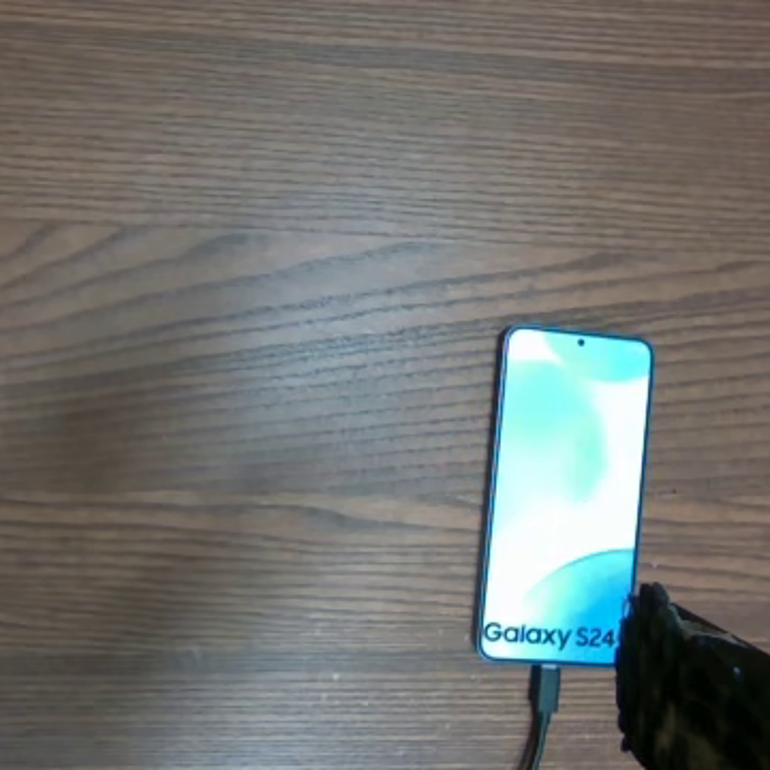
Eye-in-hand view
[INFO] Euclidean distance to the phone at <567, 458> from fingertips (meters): 0.267
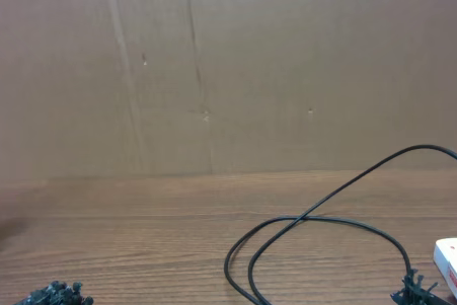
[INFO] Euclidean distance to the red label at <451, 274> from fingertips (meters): 0.284
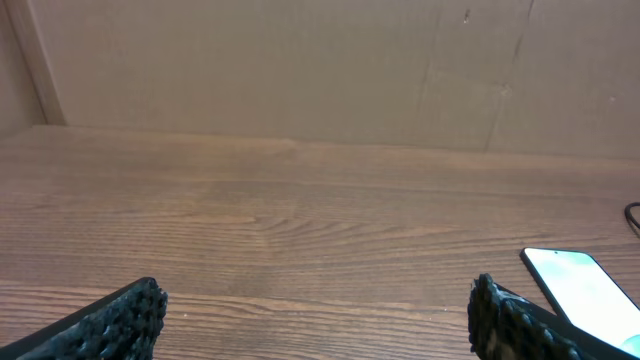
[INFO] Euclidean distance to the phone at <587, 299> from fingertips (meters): 0.342
